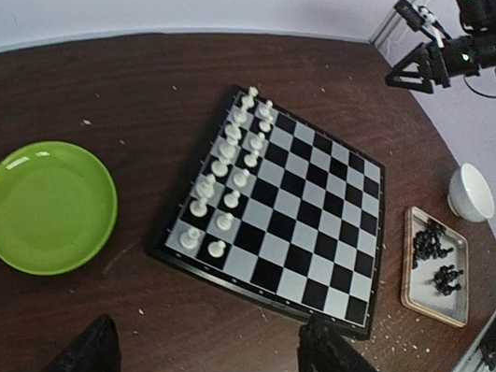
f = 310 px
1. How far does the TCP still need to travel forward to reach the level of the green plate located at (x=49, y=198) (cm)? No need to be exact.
about 20 cm
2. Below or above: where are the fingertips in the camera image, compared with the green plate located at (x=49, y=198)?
below
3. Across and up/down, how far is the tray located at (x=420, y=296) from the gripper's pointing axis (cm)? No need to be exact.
right 32 cm, down 24 cm
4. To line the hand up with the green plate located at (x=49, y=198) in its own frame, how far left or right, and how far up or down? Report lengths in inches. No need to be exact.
left 7 in, down 3 in
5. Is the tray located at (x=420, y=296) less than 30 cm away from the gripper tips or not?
nope
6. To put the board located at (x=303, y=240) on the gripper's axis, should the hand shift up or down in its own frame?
down
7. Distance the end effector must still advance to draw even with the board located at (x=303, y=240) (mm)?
about 225 mm
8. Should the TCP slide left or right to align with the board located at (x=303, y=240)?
right
